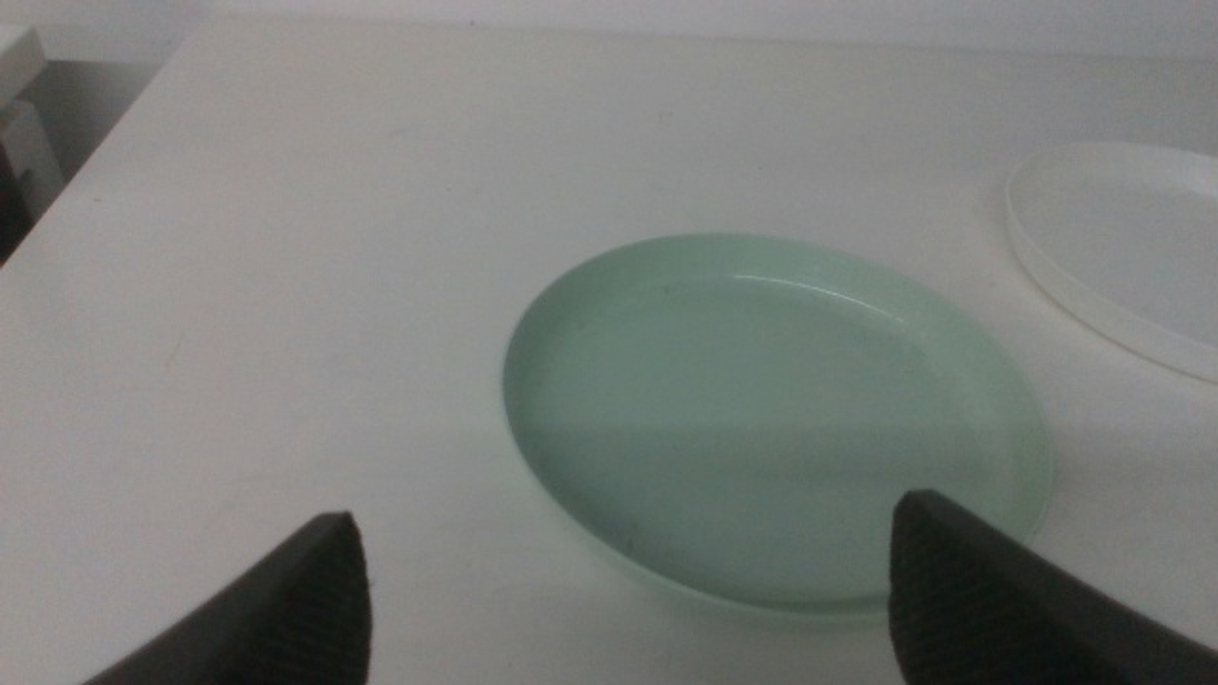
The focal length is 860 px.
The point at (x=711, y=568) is 0 centimetres above the table.
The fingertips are 11 centimetres off the table.
